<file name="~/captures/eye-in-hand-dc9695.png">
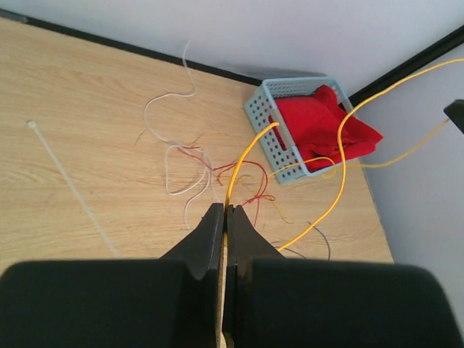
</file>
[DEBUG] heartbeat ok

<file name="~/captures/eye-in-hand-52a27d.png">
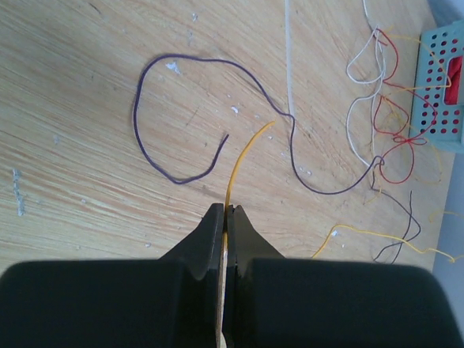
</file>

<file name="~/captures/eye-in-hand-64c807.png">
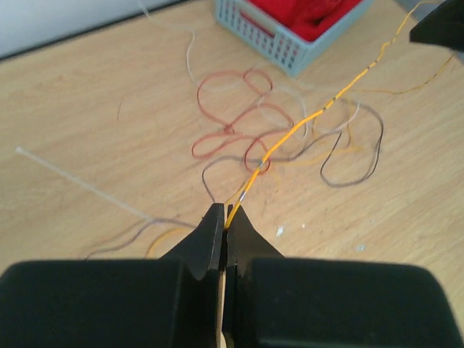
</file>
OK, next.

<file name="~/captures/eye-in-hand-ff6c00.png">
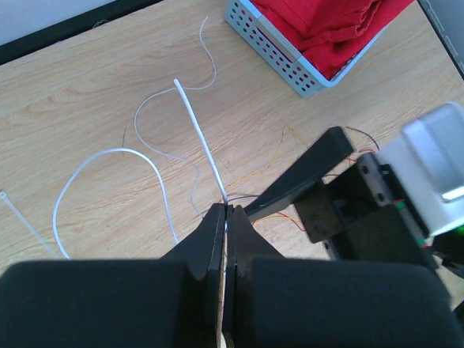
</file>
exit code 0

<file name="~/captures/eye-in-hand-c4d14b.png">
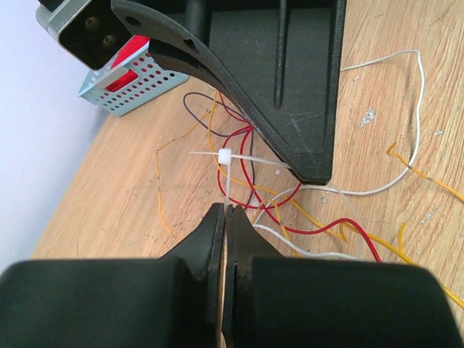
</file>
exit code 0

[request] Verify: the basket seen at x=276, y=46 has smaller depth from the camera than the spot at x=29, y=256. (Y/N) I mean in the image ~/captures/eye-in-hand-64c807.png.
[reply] N.
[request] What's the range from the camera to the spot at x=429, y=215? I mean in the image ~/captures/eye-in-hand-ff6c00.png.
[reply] 16.6 cm.
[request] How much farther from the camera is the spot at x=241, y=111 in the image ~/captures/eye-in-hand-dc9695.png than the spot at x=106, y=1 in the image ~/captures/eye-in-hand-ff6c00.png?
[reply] 18.7 cm.
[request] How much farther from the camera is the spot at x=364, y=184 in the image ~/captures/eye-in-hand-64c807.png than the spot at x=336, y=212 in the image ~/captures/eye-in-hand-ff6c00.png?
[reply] 24.9 cm.
